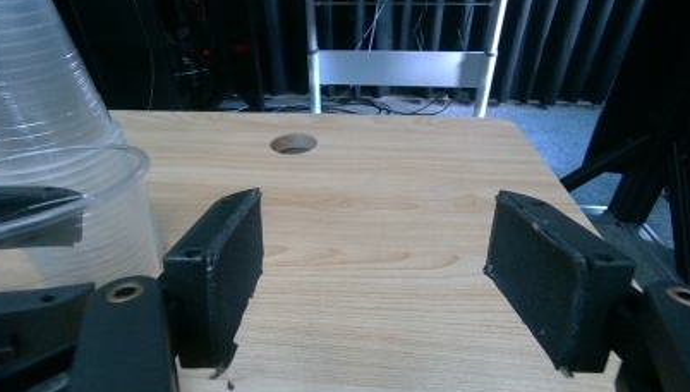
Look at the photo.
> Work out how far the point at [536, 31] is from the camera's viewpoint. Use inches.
73.6
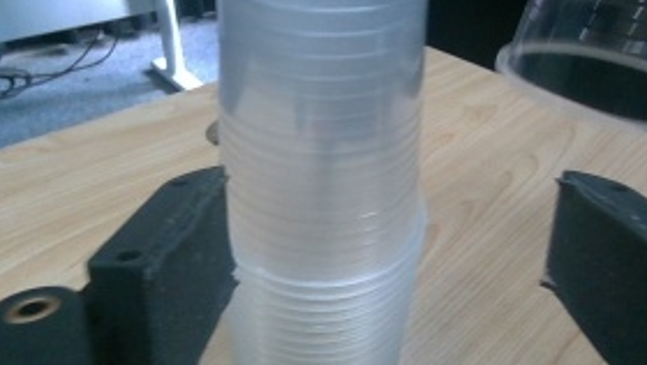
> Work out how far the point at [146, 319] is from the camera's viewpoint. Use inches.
2.7
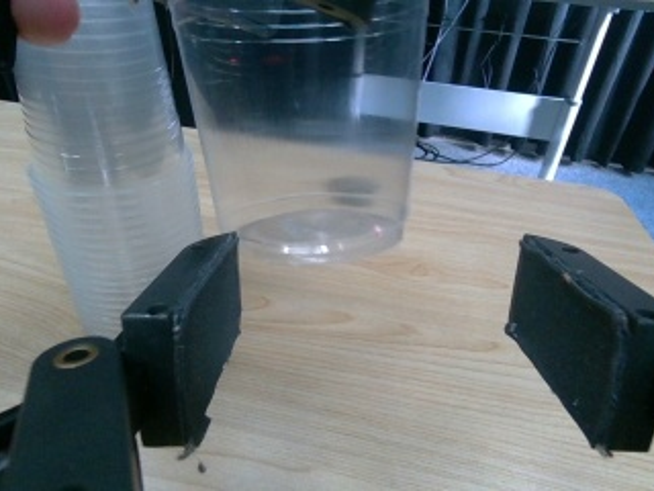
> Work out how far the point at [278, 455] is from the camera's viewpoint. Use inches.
7.4
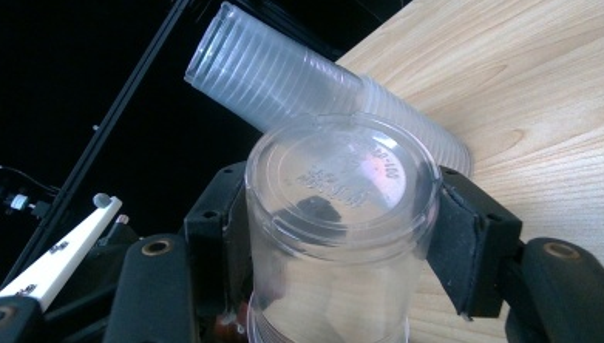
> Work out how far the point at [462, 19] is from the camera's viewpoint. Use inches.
12.4
